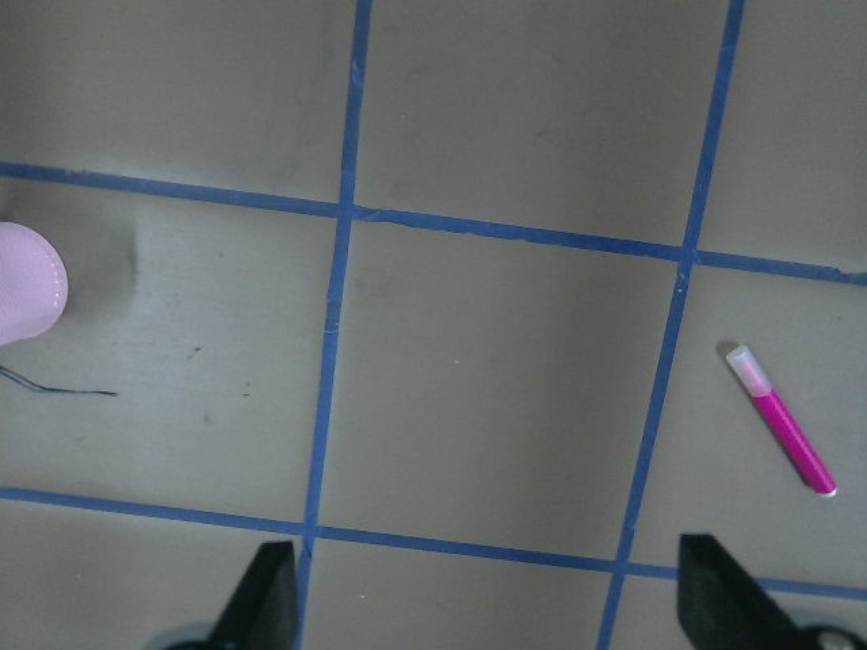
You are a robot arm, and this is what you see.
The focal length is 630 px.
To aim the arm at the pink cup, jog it twenty-seven centimetres left and five centimetres up.
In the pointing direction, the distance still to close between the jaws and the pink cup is twenty-five centimetres.
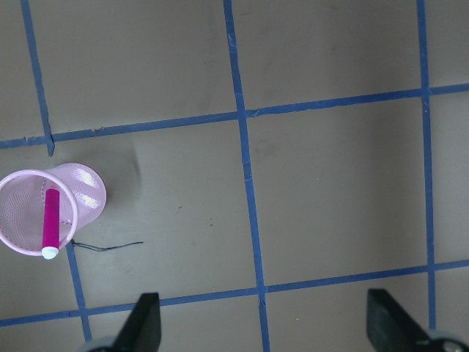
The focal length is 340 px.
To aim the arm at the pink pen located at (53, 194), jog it twenty-three centimetres left and one centimetre up.
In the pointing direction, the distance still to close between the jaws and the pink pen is twenty-four centimetres.
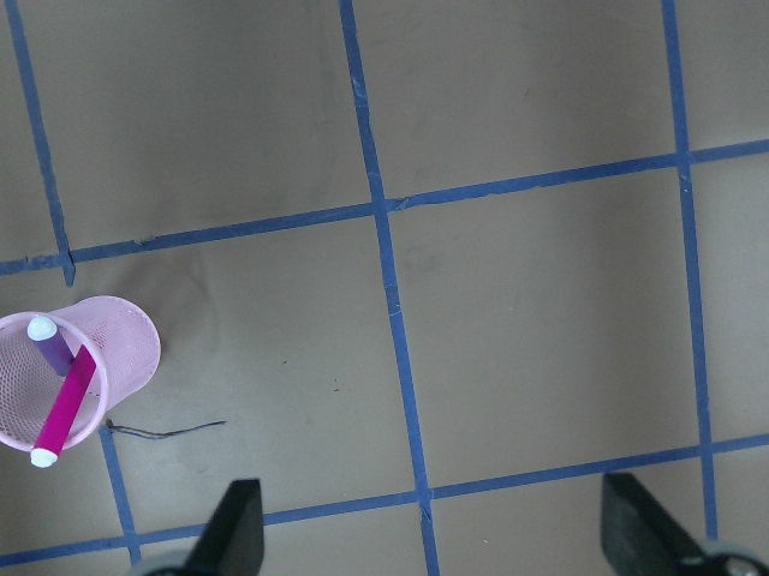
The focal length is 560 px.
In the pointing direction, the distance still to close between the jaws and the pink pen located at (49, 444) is sixteen centimetres.
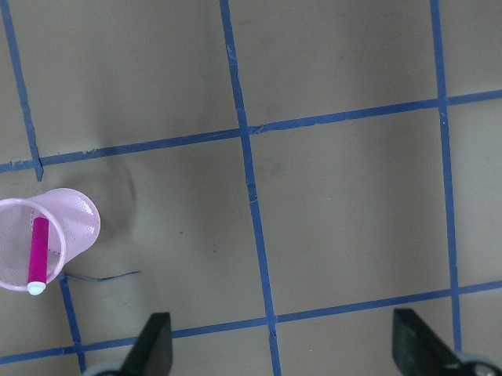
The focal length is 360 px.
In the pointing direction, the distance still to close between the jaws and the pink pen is eighteen centimetres.
